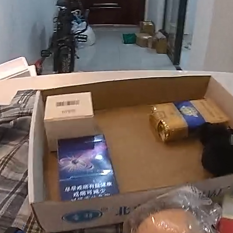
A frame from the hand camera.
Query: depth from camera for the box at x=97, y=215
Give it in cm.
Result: 20.0
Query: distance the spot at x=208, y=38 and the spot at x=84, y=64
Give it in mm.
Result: 1503
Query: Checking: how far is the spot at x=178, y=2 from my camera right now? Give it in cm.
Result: 237.7
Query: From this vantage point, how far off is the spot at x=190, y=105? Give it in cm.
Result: 33.1
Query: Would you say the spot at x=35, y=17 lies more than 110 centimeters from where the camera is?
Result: Yes.
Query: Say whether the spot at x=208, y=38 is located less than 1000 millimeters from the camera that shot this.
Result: No.
